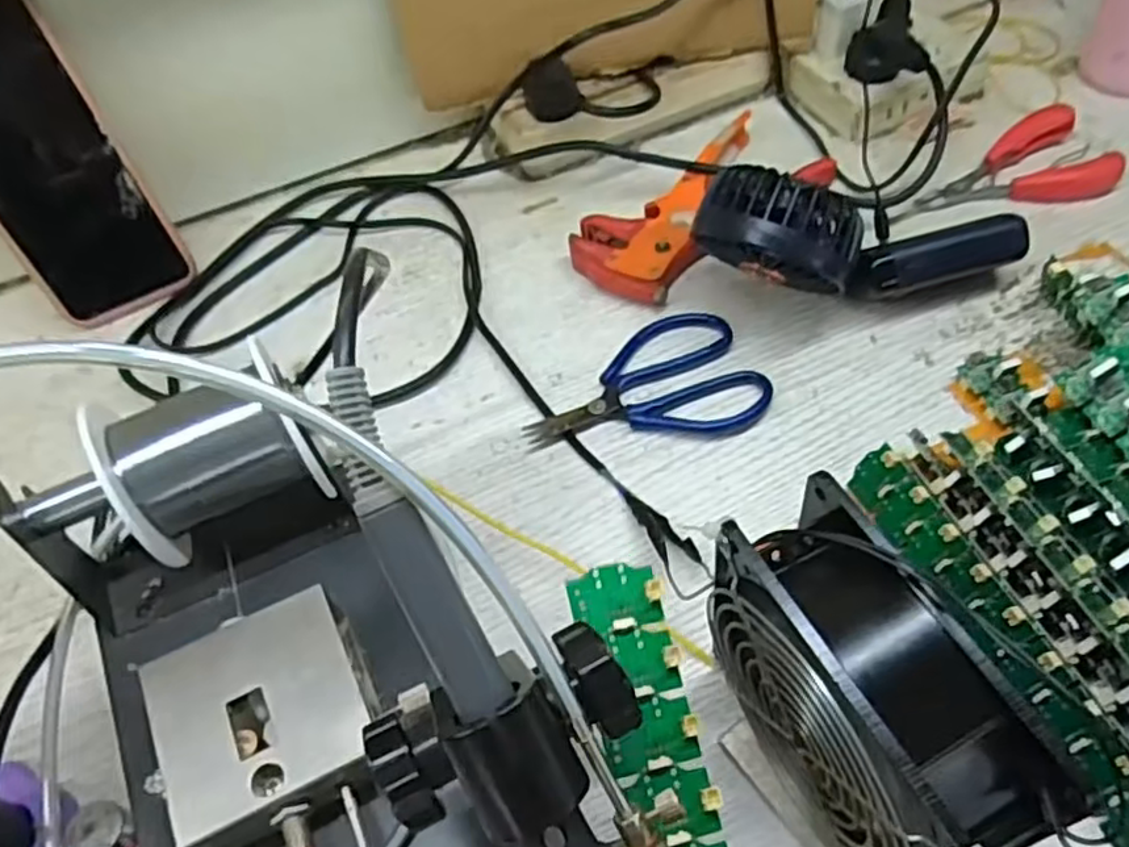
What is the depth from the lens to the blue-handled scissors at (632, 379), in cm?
44.6
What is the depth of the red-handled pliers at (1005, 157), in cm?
51.8
